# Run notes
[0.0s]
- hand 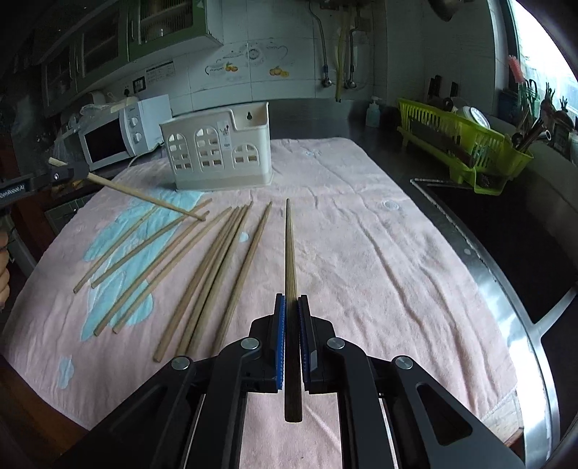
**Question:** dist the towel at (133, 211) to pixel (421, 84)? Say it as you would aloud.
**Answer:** One thousand three hundred seven millimetres

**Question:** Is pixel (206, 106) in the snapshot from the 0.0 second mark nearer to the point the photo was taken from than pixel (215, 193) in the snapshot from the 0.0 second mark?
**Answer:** Nope

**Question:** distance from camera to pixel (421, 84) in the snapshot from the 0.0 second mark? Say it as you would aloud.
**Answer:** Seven hundred sixty millimetres

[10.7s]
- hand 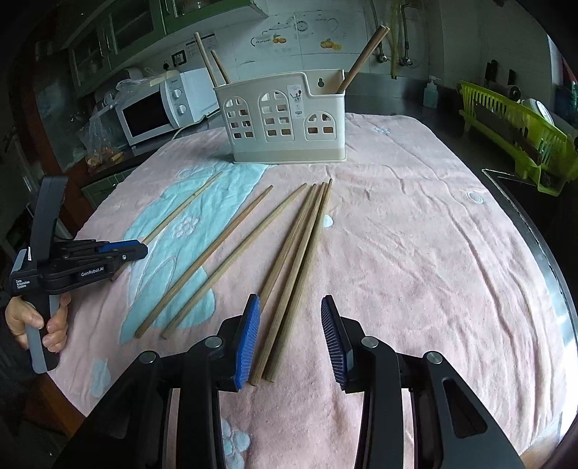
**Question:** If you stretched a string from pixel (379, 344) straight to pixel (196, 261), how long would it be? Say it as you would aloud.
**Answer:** One hundred ninety-three millimetres

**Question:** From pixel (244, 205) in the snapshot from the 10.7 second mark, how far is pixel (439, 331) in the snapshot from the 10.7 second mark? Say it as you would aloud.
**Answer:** Two hundred fifty millimetres

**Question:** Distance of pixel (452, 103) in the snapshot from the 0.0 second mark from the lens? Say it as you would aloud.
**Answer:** Three hundred sixty-three millimetres

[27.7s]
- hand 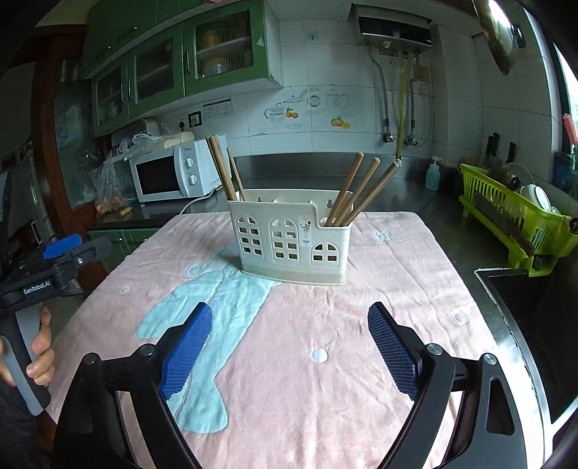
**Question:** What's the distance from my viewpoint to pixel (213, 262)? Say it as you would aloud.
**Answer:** Four hundred forty-nine millimetres

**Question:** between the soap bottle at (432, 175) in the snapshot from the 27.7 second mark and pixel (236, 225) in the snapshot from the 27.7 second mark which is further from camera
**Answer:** The soap bottle at (432, 175) in the snapshot from the 27.7 second mark

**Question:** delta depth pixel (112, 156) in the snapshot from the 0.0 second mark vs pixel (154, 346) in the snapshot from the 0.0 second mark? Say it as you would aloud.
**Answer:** Five hundred seventy-one millimetres

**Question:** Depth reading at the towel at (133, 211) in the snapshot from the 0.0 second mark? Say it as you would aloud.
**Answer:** Three hundred forty-eight millimetres

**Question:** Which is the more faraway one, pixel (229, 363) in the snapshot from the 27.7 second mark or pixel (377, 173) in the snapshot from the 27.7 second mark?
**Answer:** Pixel (377, 173) in the snapshot from the 27.7 second mark

